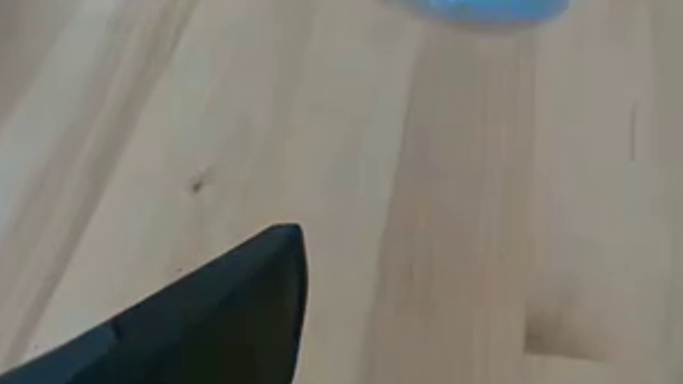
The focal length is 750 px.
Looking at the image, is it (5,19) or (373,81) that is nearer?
(373,81)

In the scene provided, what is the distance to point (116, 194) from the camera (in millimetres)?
265

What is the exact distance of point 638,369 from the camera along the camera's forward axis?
0.211m

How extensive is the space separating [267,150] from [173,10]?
0.089 m

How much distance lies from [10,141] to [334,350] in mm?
142

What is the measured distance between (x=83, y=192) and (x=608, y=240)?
6.87 inches

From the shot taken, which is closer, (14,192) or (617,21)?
(14,192)

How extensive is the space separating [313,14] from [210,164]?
0.084 m

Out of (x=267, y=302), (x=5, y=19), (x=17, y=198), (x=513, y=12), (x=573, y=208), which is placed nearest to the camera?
(x=267, y=302)

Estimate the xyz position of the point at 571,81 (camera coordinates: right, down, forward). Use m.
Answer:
(0.089, -0.043, 0.280)

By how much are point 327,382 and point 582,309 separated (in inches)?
3.10

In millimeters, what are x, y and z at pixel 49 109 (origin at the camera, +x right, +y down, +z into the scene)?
(-104, -31, 291)

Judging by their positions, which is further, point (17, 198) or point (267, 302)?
point (17, 198)

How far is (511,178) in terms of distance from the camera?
255mm

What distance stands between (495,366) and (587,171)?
8.0 centimetres

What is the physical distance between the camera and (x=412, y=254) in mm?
240

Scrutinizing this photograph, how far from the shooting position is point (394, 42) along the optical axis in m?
0.300

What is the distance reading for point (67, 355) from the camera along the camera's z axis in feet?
0.245

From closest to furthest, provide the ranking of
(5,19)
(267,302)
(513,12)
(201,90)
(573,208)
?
(267,302)
(513,12)
(573,208)
(201,90)
(5,19)

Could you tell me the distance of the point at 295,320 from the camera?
0.100m

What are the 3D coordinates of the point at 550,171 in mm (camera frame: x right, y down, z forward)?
(73, -7, 255)

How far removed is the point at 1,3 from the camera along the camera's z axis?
0.330m

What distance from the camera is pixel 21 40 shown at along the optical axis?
12.40 inches
